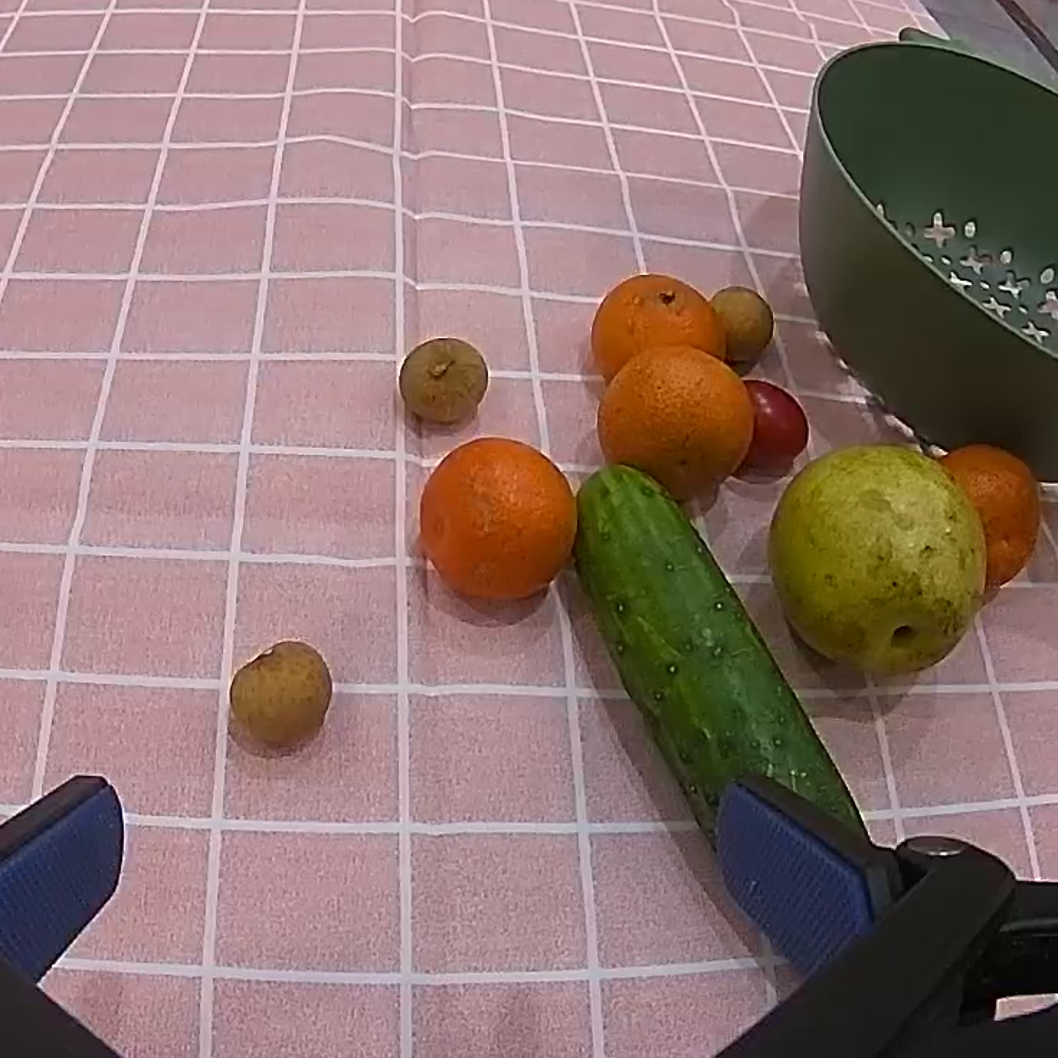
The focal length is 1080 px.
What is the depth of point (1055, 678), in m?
0.309
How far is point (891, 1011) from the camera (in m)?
0.069
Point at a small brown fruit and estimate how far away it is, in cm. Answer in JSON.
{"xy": [281, 693], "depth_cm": 26.0}
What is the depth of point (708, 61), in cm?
49.1
